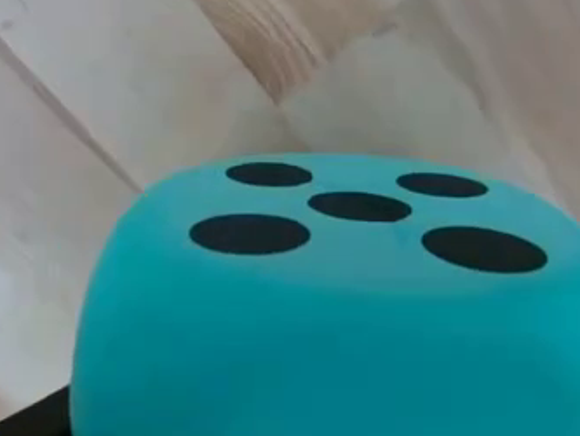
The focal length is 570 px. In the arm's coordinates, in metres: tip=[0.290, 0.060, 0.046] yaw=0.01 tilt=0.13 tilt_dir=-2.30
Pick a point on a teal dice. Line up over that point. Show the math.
Teal dice: at (366, 407)
Where the gripper would land: (341, 262)
Offset right in the image ≈ 0.002 m
Offset up in the image ≈ 0.026 m (as if seen from straight overhead; perspective puts the point's pixel below the landing spot)
Image right, in the arm's axes = (cos(yaw), sin(yaw)) = (cos(0.01), sin(0.01)) = (1.000, 0.010)
Image up, in the arm's axes = (-sin(yaw), cos(yaw)) = (-0.010, 1.000)
Move = offset right · image right + offset up · image up = 0.002 · (1.000, 0.010) + 0.026 · (-0.010, 1.000) = (0.002, 0.026) m
Goal = tip + move = (0.290, 0.060) + (0.002, 0.026) = (0.292, 0.086) m
Distance to move = √(0.002² + 0.026²) = 0.026 m
Lined up before the move (within 0.02 m)? 0.026 ≥ 0.02, so no
